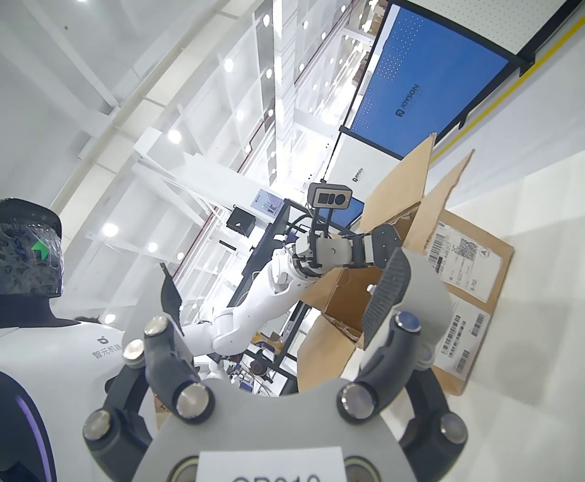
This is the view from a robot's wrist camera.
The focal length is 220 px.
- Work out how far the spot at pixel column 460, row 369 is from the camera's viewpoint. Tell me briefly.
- Looks like 29.4 centimeters.
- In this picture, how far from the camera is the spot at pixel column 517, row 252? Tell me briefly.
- Depth: 29.9 centimeters.
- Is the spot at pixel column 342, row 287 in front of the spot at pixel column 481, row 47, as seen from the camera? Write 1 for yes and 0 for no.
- 1
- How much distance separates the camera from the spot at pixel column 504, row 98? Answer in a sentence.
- Its depth is about 160.2 centimeters.
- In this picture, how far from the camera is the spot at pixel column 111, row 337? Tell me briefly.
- Roughly 42.5 centimeters from the viewpoint.
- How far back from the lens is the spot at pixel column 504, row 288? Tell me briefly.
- Close to 29.4 centimeters.
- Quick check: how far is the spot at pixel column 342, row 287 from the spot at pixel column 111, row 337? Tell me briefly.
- 54.2 centimeters
